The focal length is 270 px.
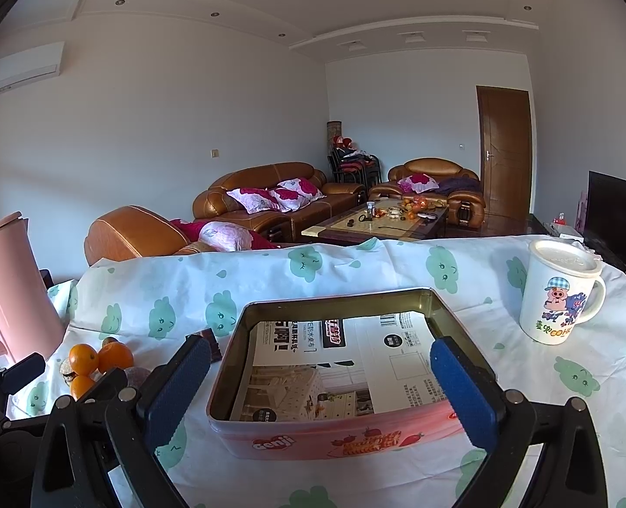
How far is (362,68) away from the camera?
374.5 cm

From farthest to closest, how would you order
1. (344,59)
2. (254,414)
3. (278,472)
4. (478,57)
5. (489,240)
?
(344,59) > (478,57) > (489,240) > (254,414) > (278,472)

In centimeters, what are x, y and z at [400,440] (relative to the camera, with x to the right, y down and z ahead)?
(5.7, 12.3, 13.7)

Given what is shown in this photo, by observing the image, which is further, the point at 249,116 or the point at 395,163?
the point at 395,163

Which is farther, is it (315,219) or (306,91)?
(306,91)

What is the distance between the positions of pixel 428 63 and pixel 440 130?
3.926 ft

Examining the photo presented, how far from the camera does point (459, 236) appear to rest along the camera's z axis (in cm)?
275.4

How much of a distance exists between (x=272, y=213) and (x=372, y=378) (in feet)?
7.21

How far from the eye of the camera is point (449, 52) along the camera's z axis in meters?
2.92

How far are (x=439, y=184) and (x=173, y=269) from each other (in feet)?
11.66

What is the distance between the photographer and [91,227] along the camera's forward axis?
1174mm

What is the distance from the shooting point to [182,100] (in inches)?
84.86

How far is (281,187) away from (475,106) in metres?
3.25

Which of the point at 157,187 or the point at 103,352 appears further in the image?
the point at 157,187

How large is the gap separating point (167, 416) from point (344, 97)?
4955mm

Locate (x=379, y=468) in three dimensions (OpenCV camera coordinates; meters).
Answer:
(0.044, 0.143, 0.131)

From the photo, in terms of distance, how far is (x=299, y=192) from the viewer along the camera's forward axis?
2.95 metres

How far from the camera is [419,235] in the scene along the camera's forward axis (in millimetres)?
1520

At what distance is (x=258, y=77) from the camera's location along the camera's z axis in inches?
114.60

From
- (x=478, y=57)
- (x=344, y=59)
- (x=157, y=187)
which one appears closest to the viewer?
(x=157, y=187)

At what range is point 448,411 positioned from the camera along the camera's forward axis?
12.6 centimetres

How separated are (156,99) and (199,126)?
1.956ft

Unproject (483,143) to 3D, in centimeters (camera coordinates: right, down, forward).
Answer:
(261.1, -173.6, 325.2)
